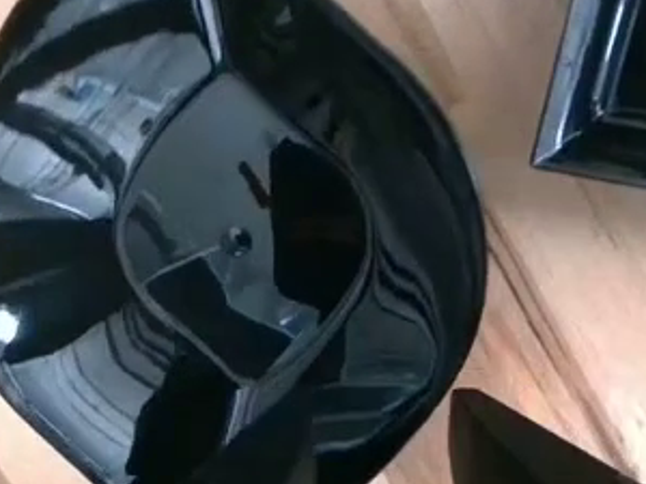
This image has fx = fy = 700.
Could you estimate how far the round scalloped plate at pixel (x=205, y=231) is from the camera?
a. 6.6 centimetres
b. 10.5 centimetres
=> b.
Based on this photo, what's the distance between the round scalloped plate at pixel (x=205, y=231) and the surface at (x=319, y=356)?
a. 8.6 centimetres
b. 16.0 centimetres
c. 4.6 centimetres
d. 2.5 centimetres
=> d.
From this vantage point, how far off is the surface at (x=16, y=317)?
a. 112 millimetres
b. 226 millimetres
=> a.
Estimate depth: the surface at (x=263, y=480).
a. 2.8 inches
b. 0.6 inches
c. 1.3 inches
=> a.
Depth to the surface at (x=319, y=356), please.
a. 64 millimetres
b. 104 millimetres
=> b.
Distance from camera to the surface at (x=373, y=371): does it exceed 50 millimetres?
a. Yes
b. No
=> a.
